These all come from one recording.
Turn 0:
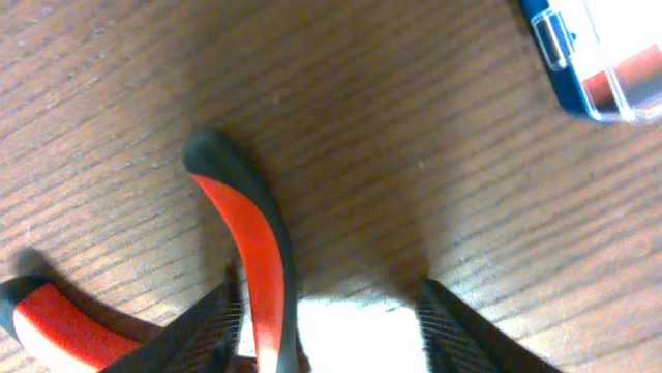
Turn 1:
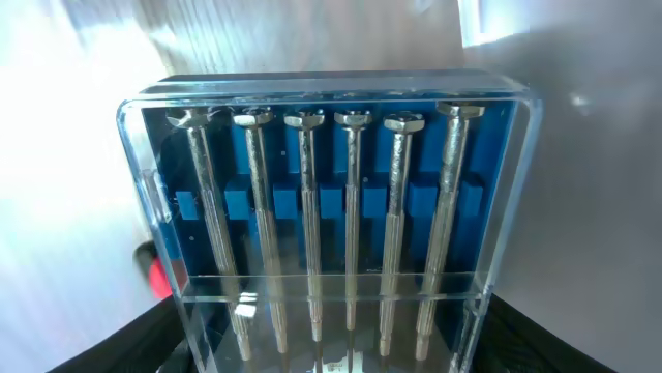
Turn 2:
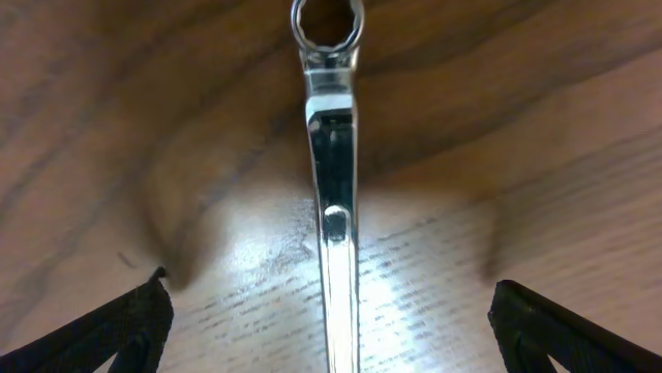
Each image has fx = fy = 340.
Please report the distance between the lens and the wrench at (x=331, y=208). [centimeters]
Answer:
Approx. 9 cm.
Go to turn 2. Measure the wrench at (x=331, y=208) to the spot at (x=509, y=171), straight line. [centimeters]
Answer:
Approx. 5 cm.
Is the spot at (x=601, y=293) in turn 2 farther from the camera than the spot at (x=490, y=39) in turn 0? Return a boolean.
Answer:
True
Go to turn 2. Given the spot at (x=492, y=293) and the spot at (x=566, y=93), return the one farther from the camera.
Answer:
The spot at (x=492, y=293).
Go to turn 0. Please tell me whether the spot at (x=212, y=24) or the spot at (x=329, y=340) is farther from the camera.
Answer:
The spot at (x=329, y=340).
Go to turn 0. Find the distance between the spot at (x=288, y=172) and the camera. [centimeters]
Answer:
Approx. 9 cm.
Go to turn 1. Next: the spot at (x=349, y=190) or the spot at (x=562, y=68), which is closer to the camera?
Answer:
The spot at (x=349, y=190).
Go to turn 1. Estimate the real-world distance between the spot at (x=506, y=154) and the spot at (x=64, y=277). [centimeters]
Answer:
Approx. 20 cm.
